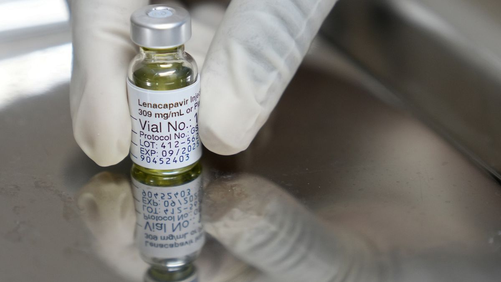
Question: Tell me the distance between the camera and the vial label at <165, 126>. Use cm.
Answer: approx. 21.0 centimetres

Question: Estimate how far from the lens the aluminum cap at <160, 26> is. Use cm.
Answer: approx. 19.9 centimetres

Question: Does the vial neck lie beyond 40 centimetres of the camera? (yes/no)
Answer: no

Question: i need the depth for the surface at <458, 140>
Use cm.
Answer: approx. 24.7 centimetres

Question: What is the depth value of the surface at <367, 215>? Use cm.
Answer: approx. 21.4 centimetres

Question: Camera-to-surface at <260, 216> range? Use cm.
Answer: approx. 21.2 centimetres

